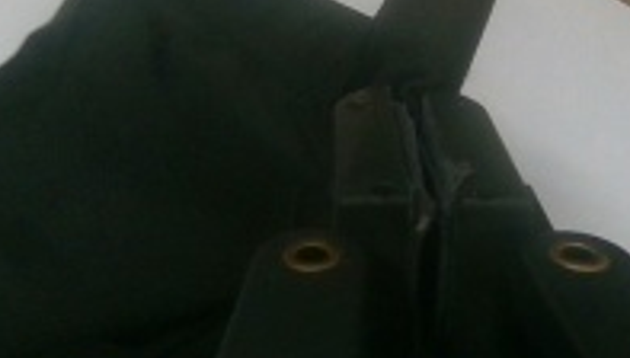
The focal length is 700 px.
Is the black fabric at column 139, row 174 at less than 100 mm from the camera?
no
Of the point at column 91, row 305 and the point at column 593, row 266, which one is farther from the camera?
the point at column 91, row 305
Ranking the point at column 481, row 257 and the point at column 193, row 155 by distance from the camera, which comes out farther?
the point at column 193, row 155
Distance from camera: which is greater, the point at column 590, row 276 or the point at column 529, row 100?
the point at column 529, row 100
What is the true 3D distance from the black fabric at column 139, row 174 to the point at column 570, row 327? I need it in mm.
149 mm
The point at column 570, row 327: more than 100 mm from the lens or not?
no
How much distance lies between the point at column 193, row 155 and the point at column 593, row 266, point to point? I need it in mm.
141 mm
